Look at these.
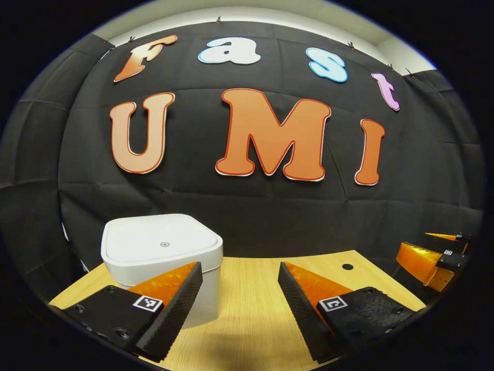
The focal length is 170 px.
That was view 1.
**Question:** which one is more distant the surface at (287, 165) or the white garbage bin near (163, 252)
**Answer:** surface at (287, 165)

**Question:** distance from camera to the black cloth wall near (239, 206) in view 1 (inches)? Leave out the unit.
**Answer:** 21.9

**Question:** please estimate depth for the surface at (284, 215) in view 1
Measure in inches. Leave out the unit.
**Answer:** 22.9

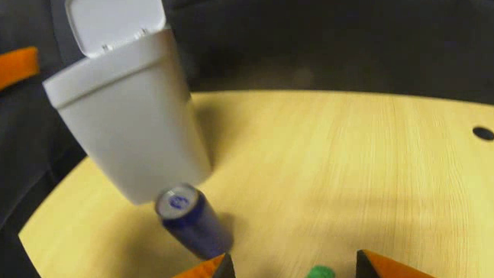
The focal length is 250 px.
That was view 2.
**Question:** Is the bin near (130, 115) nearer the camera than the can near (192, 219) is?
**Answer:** no

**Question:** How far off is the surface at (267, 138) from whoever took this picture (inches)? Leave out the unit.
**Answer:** 19.2

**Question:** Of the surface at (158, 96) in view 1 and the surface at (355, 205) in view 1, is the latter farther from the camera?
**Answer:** yes

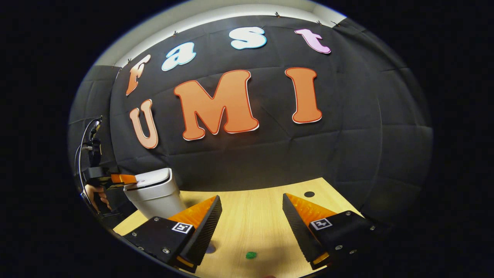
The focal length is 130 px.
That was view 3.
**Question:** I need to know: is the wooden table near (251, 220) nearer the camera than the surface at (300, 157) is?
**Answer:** yes

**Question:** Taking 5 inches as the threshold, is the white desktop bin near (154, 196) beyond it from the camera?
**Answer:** yes

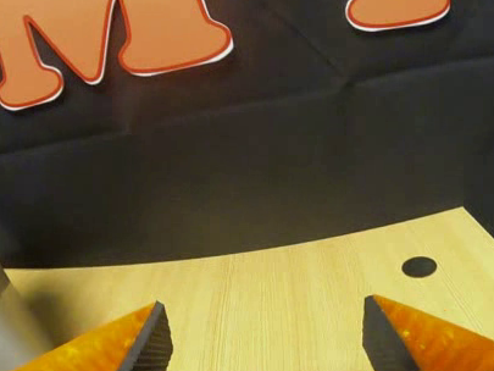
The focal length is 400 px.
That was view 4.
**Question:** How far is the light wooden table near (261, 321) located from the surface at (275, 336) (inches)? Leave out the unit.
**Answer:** 1.6

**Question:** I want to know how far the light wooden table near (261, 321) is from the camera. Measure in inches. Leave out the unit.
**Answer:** 21.8

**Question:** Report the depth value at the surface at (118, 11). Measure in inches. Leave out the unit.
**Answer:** 18.9

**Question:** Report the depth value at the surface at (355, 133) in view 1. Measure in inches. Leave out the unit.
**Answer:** 19.7

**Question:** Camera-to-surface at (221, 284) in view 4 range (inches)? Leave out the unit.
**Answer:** 25.9

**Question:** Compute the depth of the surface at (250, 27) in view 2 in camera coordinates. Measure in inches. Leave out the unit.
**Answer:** 21.5

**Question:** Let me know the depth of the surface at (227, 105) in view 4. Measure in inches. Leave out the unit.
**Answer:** 22.7

